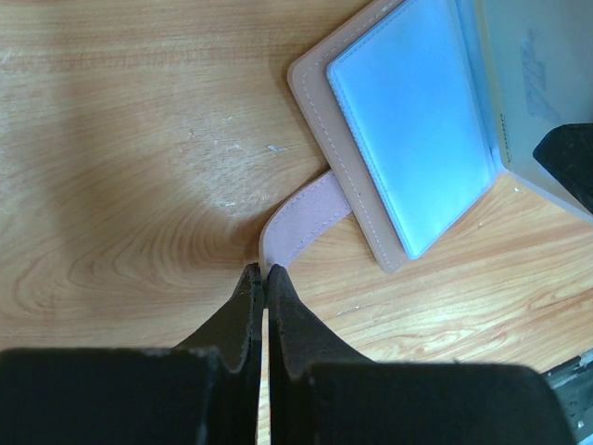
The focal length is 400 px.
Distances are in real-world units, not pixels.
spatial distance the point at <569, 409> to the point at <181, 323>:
366 millimetres
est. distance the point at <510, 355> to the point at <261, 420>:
273 millimetres
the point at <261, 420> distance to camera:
62 millimetres
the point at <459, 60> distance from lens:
160 millimetres
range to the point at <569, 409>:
355 millimetres
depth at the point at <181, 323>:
148 millimetres
